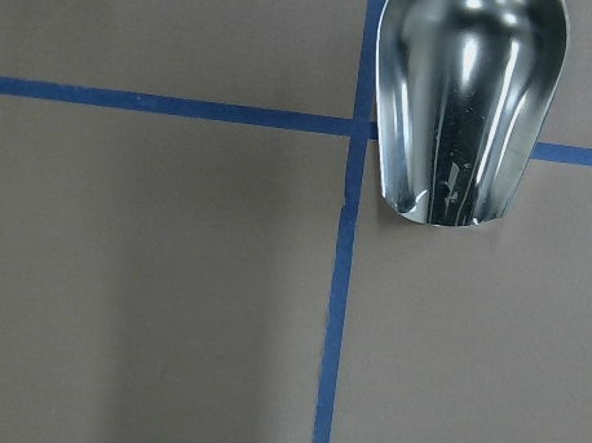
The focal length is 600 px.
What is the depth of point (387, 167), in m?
0.326
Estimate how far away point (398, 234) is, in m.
0.341
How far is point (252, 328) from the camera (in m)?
0.339
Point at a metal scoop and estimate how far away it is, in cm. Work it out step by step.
Pixel: (473, 22)
Opposite edges: (377, 54), (562, 59)
Apparent size = sqrt((562 - 377)^2 + (59 - 54)^2) = 185 px
True size: about 9.5 cm
Depth = focal length * true size / apparent size = 600 * 9.5 / 185 = 30.8 cm
